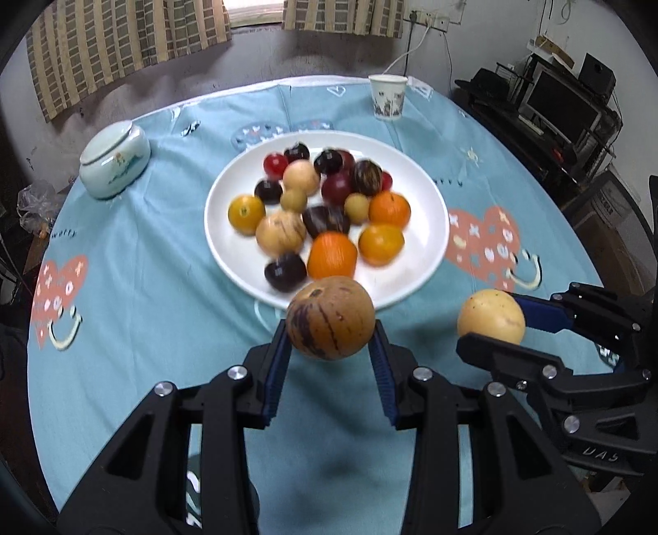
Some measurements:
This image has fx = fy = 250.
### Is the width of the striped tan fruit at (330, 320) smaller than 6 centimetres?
Yes.

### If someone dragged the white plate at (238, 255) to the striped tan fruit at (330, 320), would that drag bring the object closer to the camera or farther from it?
Closer.

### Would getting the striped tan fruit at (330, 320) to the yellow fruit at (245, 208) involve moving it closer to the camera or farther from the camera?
Farther.

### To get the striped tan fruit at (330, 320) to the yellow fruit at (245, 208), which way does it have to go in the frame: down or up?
Up.

